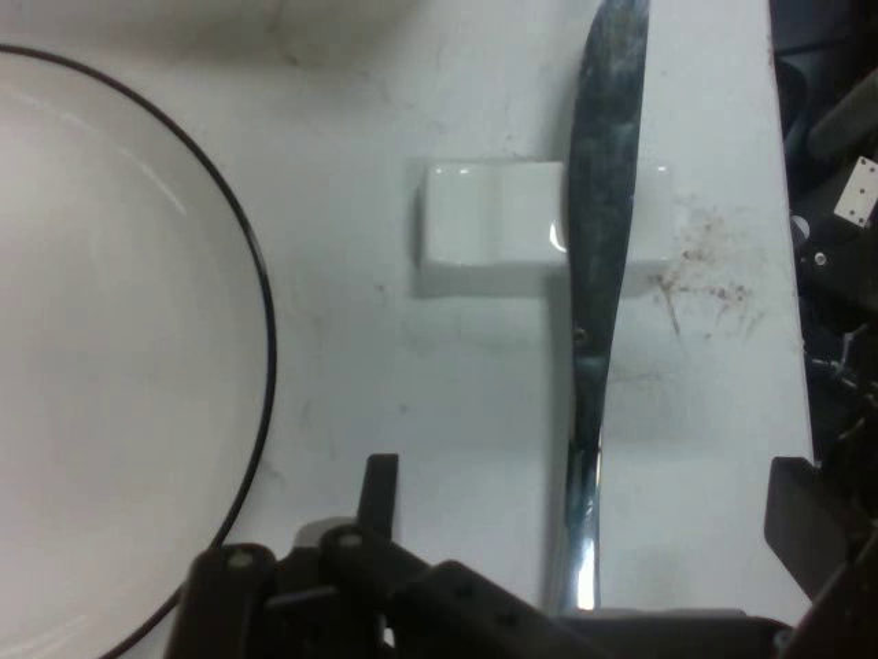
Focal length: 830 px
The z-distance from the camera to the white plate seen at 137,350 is 24 cm.
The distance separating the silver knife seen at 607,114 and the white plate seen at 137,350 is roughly 15 cm.
